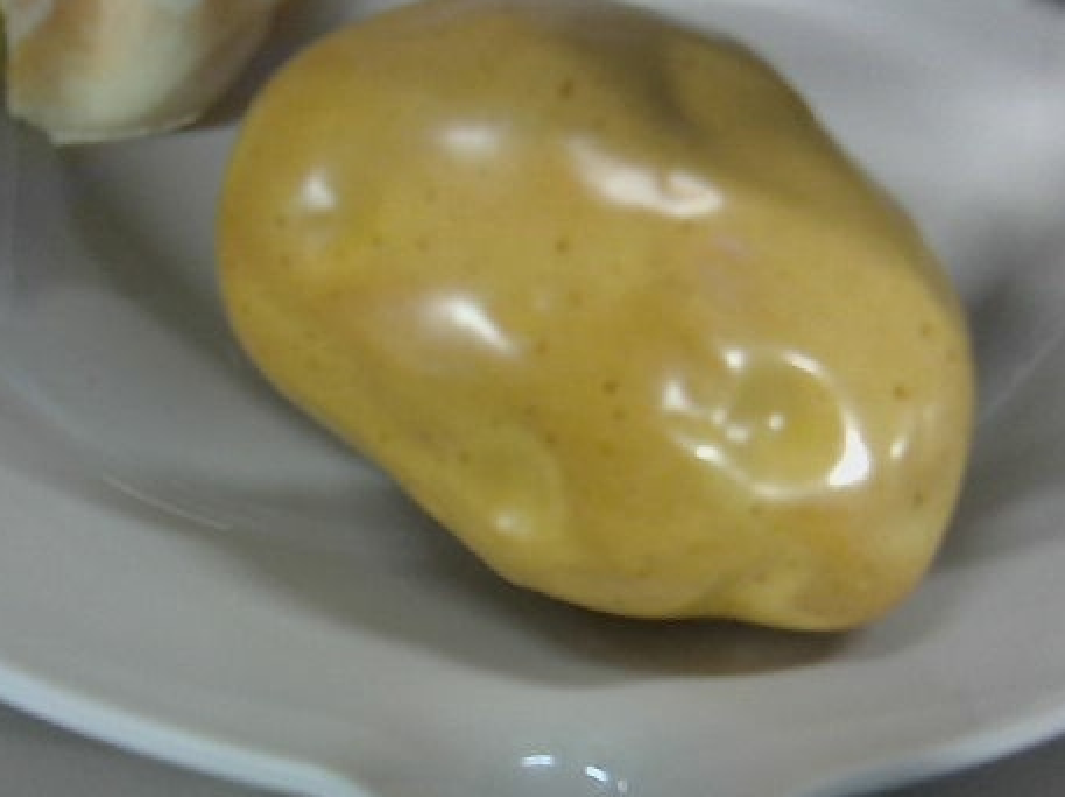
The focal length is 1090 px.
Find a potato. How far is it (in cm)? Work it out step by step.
Position in the image: (548, 248)
Opposite edges: (309, 50), (929, 565)
Apparent size = √((929 − 309)² + (565 − 50)²) = 806 px
True size ≈ 9.7 cm
Depth = focal length × true size / apparent size = 1090 × 9.7 / 806 = 13.1 cm
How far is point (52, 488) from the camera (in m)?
0.146
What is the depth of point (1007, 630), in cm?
14.2
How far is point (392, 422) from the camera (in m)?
0.136
